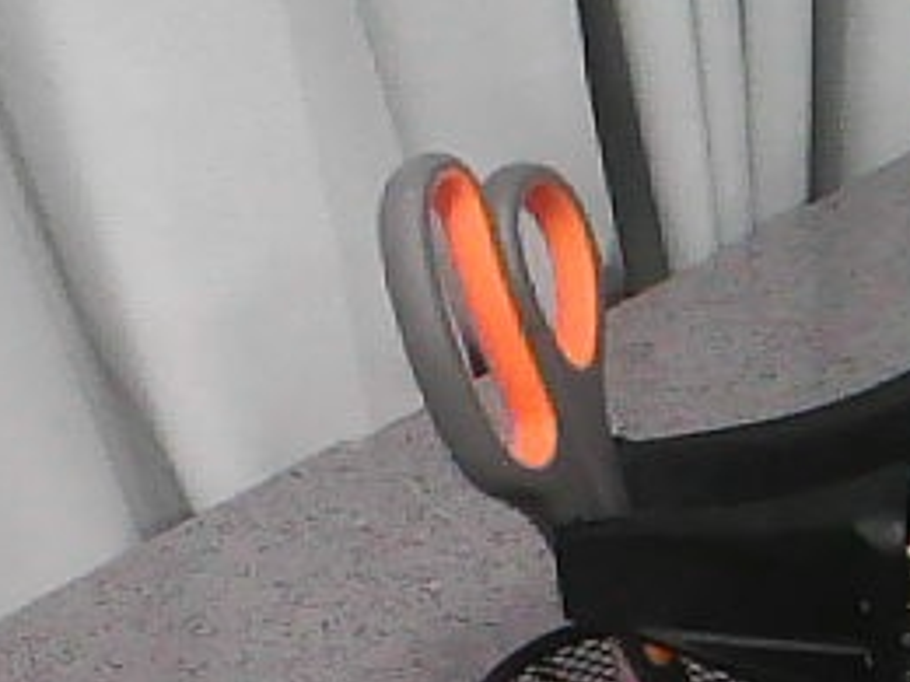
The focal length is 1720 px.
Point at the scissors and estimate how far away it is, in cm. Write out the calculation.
Location: (456, 257)
Endpoints: (477, 183), (546, 530)
Size in pixels = sqrt((546 - 477)^2 + (530 - 183)^2) = 354 px
True size: about 6.9 cm
Distance from the camera = focal length * true size / size in pixels = 1720 * 6.9 / 354 = 33.5 cm
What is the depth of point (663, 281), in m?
0.706
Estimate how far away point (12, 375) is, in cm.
57.0
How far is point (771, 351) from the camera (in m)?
0.653
